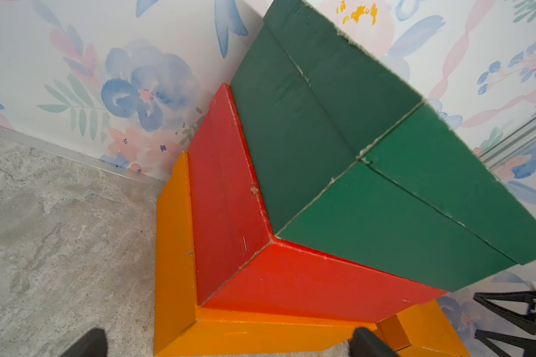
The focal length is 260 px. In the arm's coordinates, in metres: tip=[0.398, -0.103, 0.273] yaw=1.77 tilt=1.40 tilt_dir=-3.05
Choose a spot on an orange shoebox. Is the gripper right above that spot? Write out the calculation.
Orange shoebox: pixel (194, 330)
Where the gripper would land: below the image
Offset right in the image ≈ 0.058 m
Offset up in the image ≈ 0.079 m
Image right, in the arm's axes = (cos(yaw), sin(yaw)) = (cos(1.77), sin(1.77)) = (-0.198, 0.980)
Image up, in the arm's axes = (-sin(yaw), cos(yaw)) = (-0.980, -0.198)
Move = offset right * image right + offset up * image up = 0.058 * (-0.198, 0.980) + 0.079 * (-0.980, -0.198) = (-0.089, 0.041) m
New position = tip + move = (0.398, -0.103) + (-0.089, 0.041) = (0.309, -0.062) m
Distance to move = sqrt((-0.089)^2 + 0.041^2) = 0.098 m
Lined up (within 0.02 m)? 0.098 >= 0.02, so no
